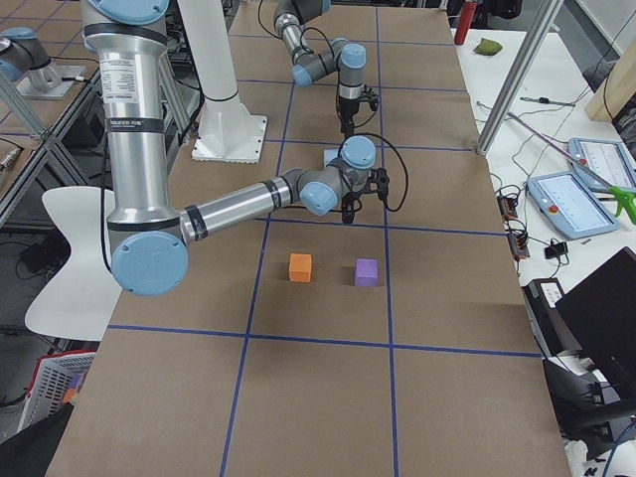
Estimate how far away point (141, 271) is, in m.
0.593
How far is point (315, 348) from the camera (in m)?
0.999
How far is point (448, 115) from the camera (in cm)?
157.5
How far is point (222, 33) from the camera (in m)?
1.110
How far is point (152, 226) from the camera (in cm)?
59.4
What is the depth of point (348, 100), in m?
1.217
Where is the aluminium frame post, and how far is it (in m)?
(541, 28), 1.036 m
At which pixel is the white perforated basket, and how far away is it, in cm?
(53, 374), 163.4 cm
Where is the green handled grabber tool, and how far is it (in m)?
(626, 198), 1.321 m
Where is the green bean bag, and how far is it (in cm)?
(486, 47), 204.3 cm
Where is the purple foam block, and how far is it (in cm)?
(367, 268), 107.3 cm
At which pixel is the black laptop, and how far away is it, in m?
(599, 314), 0.872 m
